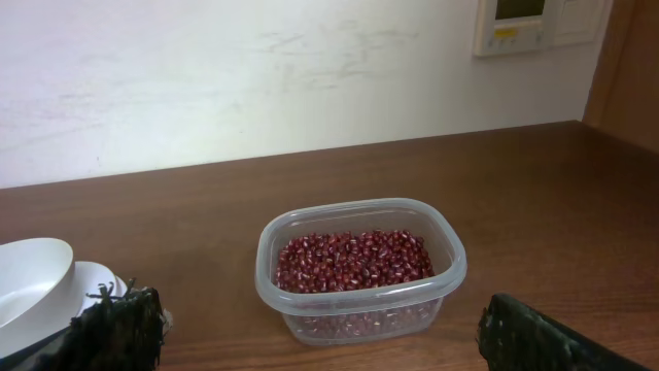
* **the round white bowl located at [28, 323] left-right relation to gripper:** Left.
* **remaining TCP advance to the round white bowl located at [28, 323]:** 9.2 cm.
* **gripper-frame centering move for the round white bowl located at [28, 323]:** Left: 20.2 cm, down: 10.6 cm.
